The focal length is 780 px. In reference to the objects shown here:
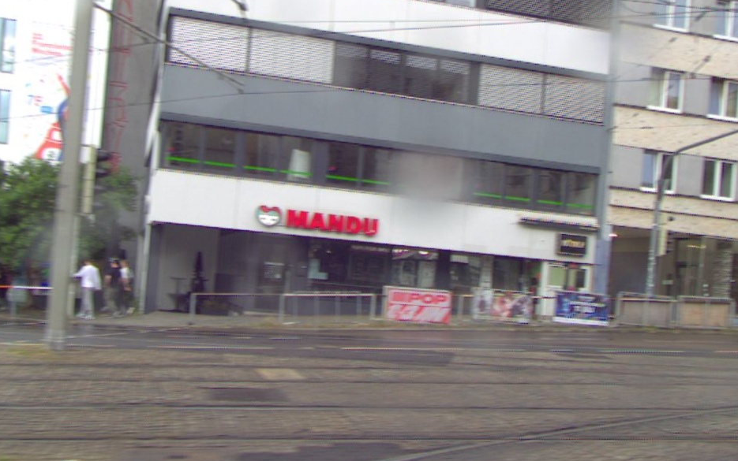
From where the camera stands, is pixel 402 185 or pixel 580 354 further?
pixel 402 185

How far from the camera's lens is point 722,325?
82.9 feet

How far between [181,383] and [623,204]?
22.6 metres

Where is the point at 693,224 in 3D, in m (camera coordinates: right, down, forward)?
(11.37, -0.17, 29.09)

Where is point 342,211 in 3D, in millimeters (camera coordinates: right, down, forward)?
(-892, -566, 24839)

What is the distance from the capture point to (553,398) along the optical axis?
29.4ft

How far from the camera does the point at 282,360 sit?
37.3ft

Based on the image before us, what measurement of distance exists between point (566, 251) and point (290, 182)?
32.5 feet

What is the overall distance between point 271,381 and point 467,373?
301 cm

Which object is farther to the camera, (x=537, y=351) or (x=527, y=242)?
(x=527, y=242)

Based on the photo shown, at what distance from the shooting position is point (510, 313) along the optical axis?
23250 mm

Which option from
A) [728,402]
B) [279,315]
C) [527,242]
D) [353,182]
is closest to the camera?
[728,402]

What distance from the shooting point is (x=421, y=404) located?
805 centimetres

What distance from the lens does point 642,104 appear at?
28.4 m

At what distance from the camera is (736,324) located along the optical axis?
25.6 meters

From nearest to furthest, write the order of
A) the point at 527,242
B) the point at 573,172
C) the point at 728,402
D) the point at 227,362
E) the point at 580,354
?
the point at 728,402, the point at 227,362, the point at 580,354, the point at 527,242, the point at 573,172

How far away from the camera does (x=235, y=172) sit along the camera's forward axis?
23.8 metres

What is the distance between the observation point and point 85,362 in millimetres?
10017

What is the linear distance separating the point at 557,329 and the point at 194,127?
14.0 m

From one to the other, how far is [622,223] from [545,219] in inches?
167

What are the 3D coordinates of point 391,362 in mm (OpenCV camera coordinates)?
(314, 1907, 11614)

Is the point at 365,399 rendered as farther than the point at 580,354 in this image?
No

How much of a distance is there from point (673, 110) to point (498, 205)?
7.36m
